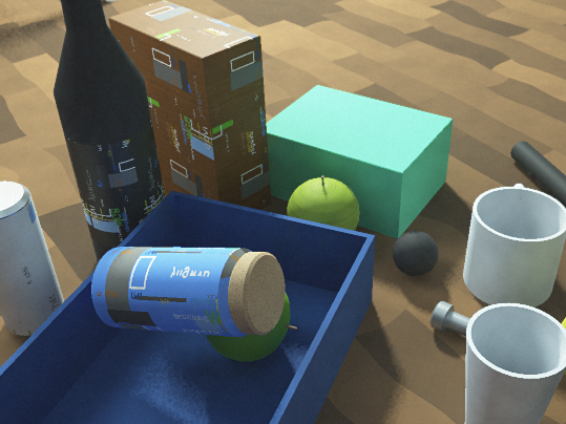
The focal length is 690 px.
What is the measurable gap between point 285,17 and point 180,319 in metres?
0.848

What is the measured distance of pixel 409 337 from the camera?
0.594 meters

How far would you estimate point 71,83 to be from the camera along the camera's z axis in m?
0.560

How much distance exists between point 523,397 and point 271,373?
0.206m

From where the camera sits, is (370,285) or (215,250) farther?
(370,285)

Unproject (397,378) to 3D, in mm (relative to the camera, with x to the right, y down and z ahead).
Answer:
(93, 135, 558)

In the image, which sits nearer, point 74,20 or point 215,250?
point 215,250

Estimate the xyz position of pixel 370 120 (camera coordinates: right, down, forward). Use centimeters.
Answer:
(9.4, -9.8, 74.2)

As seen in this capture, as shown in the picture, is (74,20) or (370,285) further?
(370,285)

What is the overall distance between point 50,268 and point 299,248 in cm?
21.7

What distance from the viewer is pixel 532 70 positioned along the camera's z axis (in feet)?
3.311

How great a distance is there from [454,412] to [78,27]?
0.417 meters

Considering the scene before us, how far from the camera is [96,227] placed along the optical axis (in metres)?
0.642

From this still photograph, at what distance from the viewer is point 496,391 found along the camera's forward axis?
1.463 feet

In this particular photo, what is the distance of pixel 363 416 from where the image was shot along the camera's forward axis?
53.0 cm

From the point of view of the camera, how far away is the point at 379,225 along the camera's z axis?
0.706 m

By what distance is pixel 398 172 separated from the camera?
25.90 inches
